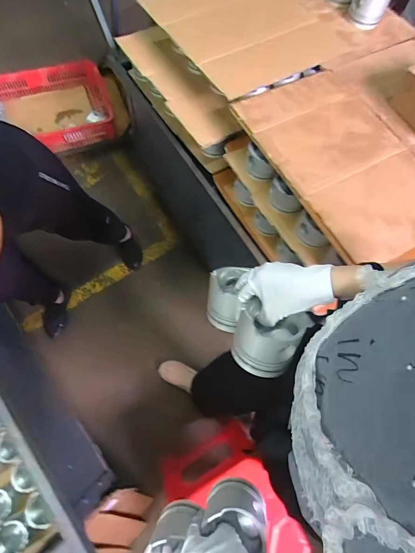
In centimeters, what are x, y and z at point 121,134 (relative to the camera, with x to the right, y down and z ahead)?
(-44.0, -72.4, 156.4)

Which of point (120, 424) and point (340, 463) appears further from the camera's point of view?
point (120, 424)

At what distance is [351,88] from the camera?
0.779 m

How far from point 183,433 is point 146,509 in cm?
27.9

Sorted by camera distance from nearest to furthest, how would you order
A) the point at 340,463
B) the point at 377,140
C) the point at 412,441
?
1. the point at 412,441
2. the point at 340,463
3. the point at 377,140

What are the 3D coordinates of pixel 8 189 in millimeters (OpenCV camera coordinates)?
(-519, -226, 797)

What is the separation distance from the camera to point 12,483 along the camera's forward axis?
959 mm

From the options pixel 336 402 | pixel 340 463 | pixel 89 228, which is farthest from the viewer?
pixel 89 228

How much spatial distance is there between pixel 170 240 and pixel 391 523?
1.466 m

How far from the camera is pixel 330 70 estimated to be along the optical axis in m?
0.795

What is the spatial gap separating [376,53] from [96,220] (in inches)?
37.66

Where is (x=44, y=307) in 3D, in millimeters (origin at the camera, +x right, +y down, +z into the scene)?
(-711, 133, 1359)

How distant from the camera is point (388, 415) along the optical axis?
0.243 meters

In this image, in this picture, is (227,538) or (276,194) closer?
(227,538)

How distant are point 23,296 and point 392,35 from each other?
155.8cm

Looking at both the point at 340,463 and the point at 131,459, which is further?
the point at 131,459

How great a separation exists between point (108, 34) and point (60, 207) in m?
0.595

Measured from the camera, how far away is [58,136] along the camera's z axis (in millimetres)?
1456

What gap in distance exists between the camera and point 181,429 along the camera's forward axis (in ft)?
4.351

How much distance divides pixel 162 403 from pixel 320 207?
3.439 feet

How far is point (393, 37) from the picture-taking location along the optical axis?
850mm

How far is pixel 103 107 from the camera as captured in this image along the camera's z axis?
160.1 centimetres

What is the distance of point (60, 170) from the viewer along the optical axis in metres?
0.824
